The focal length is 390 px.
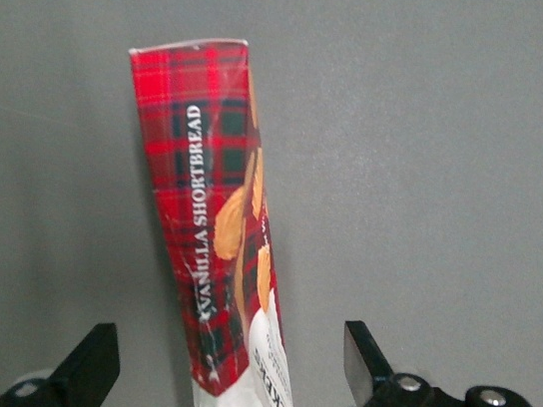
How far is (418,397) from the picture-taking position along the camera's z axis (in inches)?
3.91

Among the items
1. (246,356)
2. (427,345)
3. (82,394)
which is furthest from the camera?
(427,345)

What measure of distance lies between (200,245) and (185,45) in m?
0.067

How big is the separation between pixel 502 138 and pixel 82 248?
274mm

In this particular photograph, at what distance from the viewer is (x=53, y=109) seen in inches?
8.90

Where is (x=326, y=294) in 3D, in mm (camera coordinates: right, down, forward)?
(36, 59, 252)

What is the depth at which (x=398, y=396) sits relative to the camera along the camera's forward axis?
0.100 meters

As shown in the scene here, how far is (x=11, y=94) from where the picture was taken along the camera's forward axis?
0.223 meters

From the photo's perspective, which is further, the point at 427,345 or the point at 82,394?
the point at 427,345

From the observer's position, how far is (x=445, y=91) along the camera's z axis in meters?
0.244

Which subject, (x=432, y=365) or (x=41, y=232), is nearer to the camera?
(x=41, y=232)

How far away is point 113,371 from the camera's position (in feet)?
0.466

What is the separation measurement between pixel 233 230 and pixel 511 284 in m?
0.218

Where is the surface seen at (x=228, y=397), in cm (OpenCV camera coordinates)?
(-1.5, 6.8, 13.4)

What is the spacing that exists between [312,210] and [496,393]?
0.511 feet

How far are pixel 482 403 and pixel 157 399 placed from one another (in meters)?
0.215

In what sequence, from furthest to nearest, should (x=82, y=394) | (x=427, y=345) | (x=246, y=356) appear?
(x=427, y=345), (x=246, y=356), (x=82, y=394)

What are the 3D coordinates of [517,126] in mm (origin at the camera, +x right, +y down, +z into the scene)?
(156, -49, 250)

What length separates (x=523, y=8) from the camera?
0.242 m

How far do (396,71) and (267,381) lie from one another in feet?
0.628

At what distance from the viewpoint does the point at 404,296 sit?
256 millimetres

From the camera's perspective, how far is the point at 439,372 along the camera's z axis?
0.264 metres
